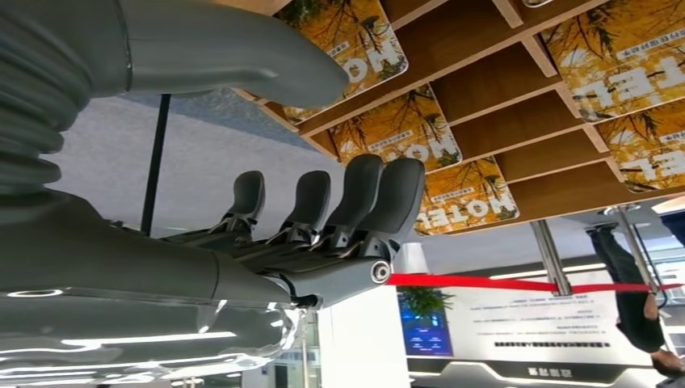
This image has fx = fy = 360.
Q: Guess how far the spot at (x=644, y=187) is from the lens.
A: Roughly 16.8 centimeters from the viewpoint.
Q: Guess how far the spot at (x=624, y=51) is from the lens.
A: Roughly 13.1 centimeters from the viewpoint.
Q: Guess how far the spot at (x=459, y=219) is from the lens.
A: Roughly 20.7 centimeters from the viewpoint.
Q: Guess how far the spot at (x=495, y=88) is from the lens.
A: Roughly 15.9 centimeters from the viewpoint.
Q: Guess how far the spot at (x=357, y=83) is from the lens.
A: Roughly 13.7 centimeters from the viewpoint.
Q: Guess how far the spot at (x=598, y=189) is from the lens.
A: Roughly 19.8 centimeters from the viewpoint.
